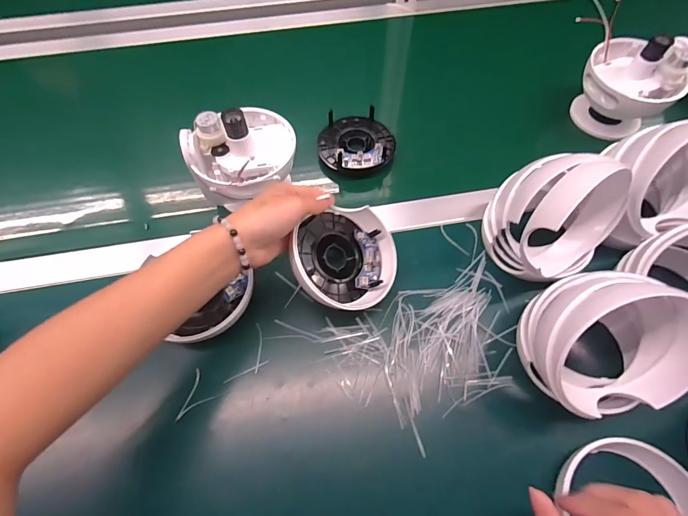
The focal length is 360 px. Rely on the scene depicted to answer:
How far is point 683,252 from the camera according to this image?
0.382 meters

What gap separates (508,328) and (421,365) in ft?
0.329

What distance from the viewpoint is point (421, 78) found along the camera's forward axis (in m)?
0.765

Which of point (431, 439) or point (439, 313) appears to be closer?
point (431, 439)

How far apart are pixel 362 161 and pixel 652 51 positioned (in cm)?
37.6

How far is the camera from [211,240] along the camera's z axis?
10.43 inches

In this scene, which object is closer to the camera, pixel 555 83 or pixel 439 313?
pixel 439 313

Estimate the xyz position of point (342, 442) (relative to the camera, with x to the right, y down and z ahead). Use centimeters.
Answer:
(-0.1, 17.0, 32.7)

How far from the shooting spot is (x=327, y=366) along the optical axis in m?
0.352

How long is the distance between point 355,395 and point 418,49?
69.8cm

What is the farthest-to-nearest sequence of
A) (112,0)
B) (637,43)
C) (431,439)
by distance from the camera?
(112,0) → (637,43) → (431,439)

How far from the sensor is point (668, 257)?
0.405 m

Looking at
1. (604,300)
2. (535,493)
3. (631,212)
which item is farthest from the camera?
(631,212)

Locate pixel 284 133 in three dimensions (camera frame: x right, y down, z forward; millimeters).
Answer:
(-69, -144, 412)

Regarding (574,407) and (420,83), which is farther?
(420,83)

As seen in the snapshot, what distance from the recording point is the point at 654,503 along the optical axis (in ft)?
0.646

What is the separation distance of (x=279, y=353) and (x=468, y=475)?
0.203 metres

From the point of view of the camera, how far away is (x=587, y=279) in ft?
1.019

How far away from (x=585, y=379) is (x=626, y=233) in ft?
0.539

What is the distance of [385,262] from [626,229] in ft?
0.837

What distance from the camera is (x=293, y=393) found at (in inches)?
13.45

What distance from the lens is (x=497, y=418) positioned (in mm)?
334

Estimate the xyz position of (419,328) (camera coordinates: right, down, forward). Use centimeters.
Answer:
(7.8, 7.3, 36.9)
